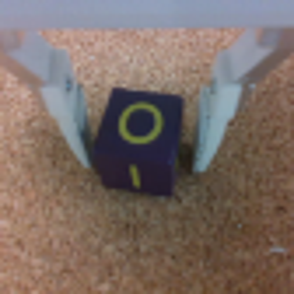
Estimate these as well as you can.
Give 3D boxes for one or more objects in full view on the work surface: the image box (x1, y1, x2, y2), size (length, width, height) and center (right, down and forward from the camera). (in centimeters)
- dark purple cube: [94, 88, 182, 196], [3.7, 3.4, 3.5], [-0.2, -0.1, 17.2] cm

